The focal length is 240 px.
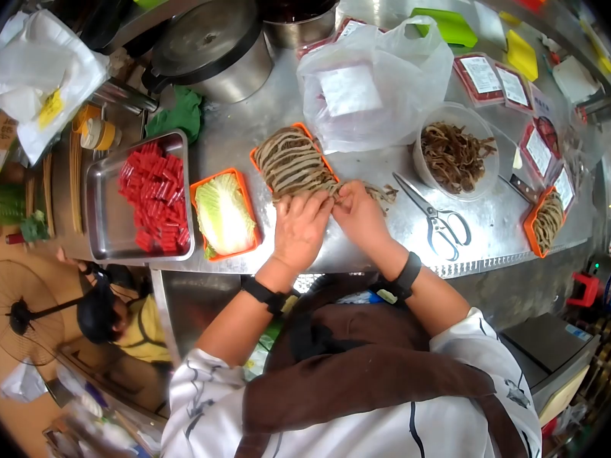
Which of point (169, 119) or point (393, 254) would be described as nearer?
point (393, 254)

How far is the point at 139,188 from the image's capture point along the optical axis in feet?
1.52

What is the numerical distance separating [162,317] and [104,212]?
1.215 ft

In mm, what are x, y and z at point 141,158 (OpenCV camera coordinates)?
(-379, -160, 429)

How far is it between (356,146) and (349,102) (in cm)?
8.4

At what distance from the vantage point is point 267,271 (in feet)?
1.16

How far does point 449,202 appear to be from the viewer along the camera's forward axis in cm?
41.7

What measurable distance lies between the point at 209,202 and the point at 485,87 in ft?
2.30

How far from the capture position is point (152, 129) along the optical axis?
46.1 cm

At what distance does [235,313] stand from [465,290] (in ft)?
4.49

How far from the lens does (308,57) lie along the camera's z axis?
35.3 cm

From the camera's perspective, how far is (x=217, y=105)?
1.509 ft

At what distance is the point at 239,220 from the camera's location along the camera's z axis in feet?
1.39

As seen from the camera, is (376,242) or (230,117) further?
(230,117)

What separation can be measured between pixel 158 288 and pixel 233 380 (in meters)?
0.48

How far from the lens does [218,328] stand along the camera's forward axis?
307 mm

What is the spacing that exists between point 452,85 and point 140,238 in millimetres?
837

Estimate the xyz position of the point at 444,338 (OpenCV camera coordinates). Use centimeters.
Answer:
(19.7, 15.7, 26.5)

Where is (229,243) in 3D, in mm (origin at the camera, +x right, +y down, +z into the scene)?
(-144, 28, 431)

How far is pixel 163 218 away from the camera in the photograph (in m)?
0.46

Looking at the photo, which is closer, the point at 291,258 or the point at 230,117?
the point at 291,258
